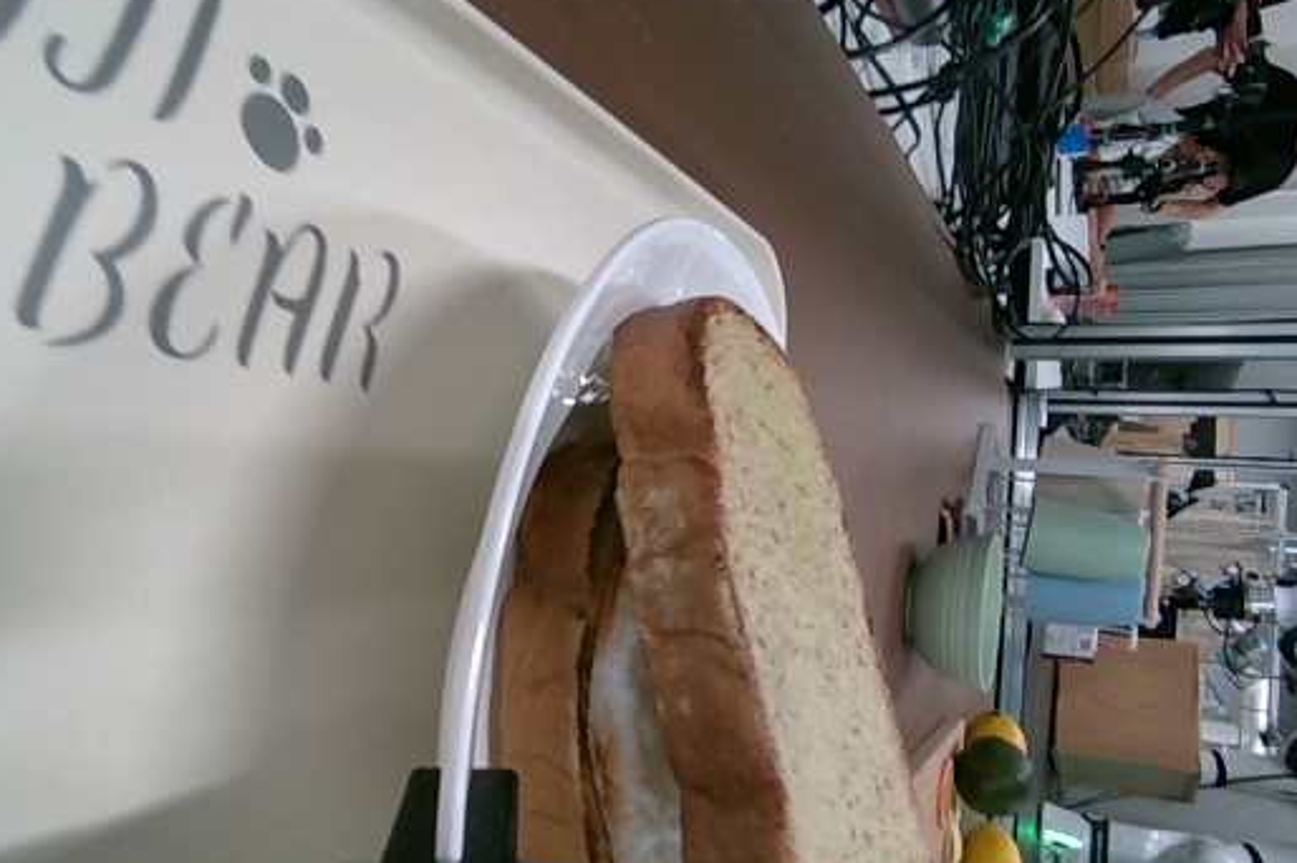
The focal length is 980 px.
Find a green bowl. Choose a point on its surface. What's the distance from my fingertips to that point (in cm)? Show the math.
Where the fingertips would meet: pixel (459, 827), depth ≈ 16.4 cm
Green bowl: pixel (957, 584), depth ≈ 71.6 cm
Forward = object depth - fingertip depth = 71.6 - 16.4 = 55.2 cm
Right of the fingertips ≈ 33.2 cm
Down from the fingertips ≈ 3.1 cm
Total distance = √(forward² + right² + down²) = √(55.2² + 33.2² + 3.1²) = 64.5 cm
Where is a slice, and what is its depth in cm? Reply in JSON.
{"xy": [801, 826], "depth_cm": 15.8}
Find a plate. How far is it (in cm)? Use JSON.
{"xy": [672, 258], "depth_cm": 20.2}
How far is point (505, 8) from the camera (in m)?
0.241
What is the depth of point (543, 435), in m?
0.186
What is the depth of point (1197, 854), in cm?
213.0
